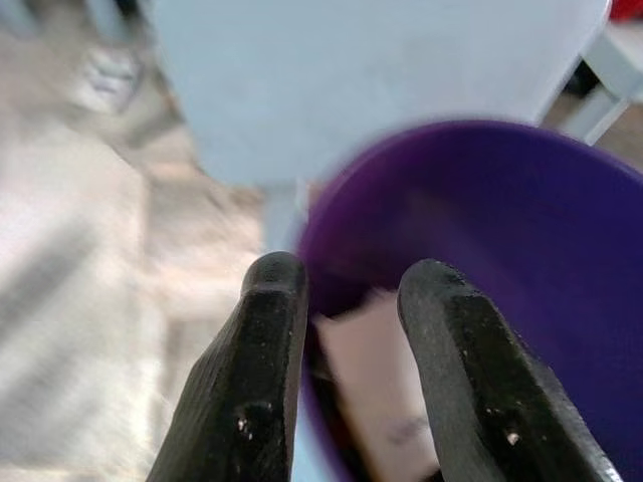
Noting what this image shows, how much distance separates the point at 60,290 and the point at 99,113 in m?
0.49

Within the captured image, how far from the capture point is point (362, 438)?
0.35m

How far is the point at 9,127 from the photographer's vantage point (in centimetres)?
100.2

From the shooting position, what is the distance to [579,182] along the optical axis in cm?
28.7

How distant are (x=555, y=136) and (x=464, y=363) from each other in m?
0.26

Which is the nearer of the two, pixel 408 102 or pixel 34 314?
pixel 408 102

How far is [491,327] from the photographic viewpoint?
2.64 inches

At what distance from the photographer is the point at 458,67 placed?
1.201 feet

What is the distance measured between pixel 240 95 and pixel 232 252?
0.58 metres

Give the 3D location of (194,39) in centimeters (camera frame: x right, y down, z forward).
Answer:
(-9.6, -14.4, 29.5)

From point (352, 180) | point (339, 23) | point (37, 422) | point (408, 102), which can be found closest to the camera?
point (352, 180)

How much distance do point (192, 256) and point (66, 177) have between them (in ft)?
1.22

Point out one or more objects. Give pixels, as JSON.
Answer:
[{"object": "white box", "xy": [380, 354]}]

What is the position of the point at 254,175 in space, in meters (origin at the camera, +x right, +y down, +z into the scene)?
(-0.071, -0.063, 0.409)

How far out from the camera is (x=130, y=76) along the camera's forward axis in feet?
3.69

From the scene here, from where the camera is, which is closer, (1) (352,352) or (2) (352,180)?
(2) (352,180)

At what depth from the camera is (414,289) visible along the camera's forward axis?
9.4 centimetres

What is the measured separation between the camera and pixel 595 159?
0.883 ft
